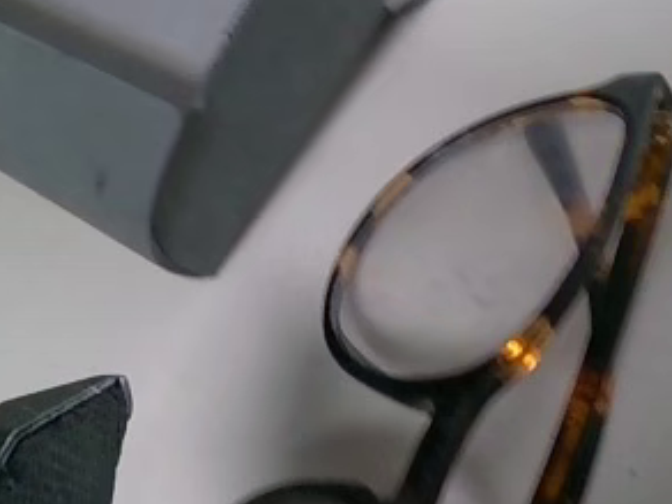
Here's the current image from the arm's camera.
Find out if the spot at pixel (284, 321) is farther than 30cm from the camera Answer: nope
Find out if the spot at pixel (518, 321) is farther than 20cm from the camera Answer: nope
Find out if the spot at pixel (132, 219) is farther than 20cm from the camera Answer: nope
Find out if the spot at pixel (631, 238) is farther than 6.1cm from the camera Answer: yep
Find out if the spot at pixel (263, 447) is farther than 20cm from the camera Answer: nope
